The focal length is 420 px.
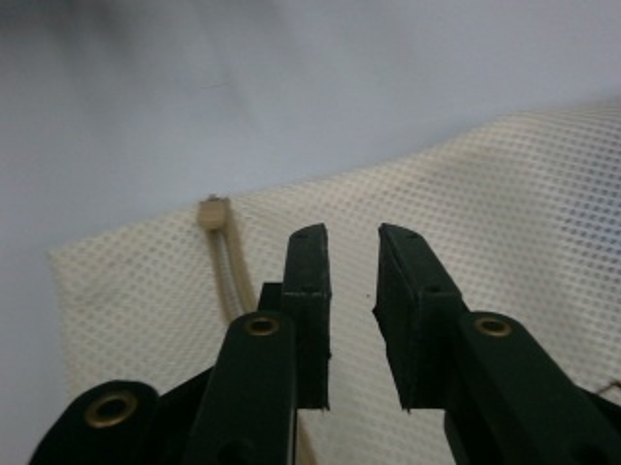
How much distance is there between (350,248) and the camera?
0.182m

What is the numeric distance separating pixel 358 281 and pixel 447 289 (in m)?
0.105

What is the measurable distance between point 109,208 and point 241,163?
61mm

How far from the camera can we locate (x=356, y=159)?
0.207 meters

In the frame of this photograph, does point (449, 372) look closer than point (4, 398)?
Yes

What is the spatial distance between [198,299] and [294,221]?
0.170 feet

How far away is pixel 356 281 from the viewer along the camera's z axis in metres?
0.175

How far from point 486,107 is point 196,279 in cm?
17.8

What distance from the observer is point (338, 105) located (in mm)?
219

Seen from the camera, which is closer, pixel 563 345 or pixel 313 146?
pixel 563 345

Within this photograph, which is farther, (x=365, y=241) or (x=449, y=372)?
(x=365, y=241)

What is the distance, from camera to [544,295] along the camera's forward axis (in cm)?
17.5

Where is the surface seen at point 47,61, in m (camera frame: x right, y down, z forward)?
(-0.132, -0.086, 0.213)

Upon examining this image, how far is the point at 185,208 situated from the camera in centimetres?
18.7

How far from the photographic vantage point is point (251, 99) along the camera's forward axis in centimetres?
21.5

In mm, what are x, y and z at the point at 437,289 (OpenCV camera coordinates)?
(22, 10, 71)

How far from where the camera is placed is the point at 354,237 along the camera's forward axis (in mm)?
184

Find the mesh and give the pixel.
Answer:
(536, 212)
